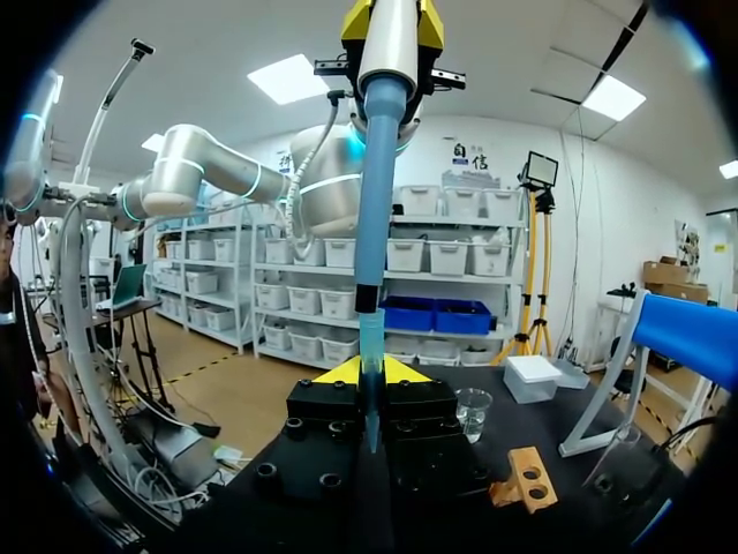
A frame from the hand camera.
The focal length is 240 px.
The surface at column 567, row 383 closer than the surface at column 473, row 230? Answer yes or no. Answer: Yes
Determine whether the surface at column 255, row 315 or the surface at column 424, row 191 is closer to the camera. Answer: The surface at column 424, row 191
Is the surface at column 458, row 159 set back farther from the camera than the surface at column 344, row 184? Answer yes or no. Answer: Yes
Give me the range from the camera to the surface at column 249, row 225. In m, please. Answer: 2.42 meters
